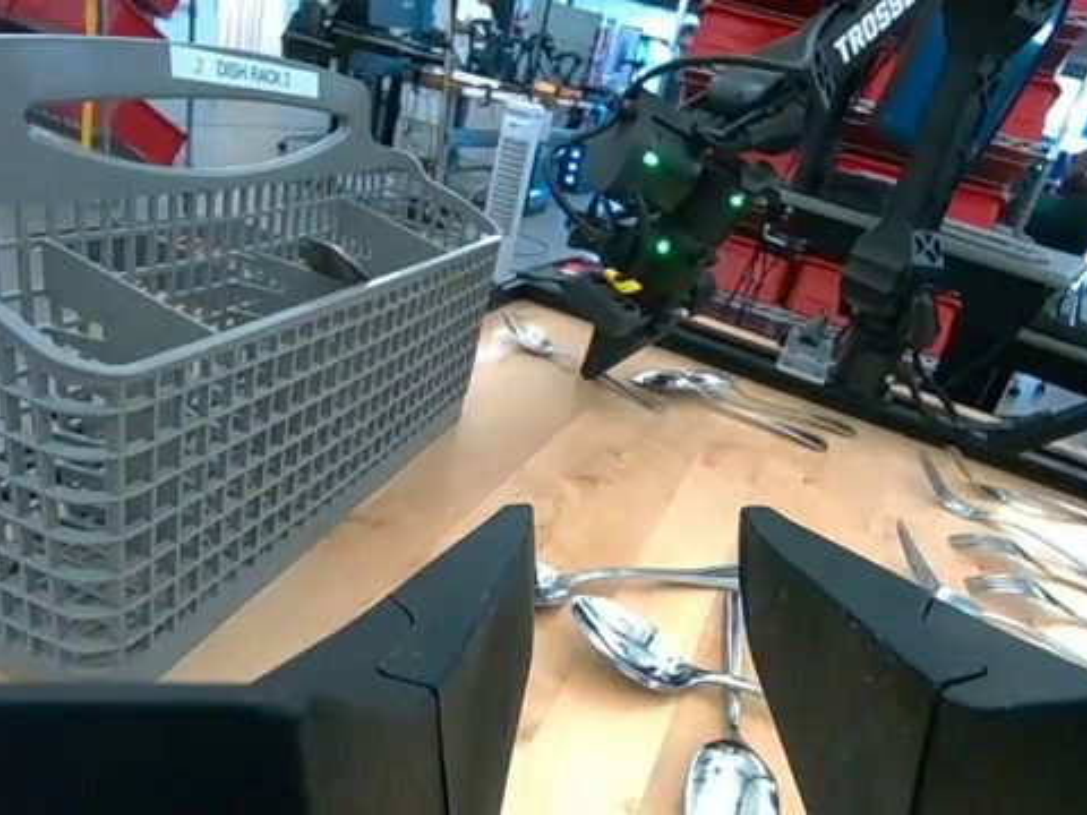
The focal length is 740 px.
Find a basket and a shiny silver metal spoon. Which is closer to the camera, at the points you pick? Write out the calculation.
Basket: at (166, 395), depth ≈ 22.3 cm
Shiny silver metal spoon: at (730, 773), depth ≈ 27.9 cm
Compare the depths: 22.3 < 27.9
Closer to the camera: basket
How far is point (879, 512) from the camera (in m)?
0.54
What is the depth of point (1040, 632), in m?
0.45
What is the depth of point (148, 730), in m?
0.04
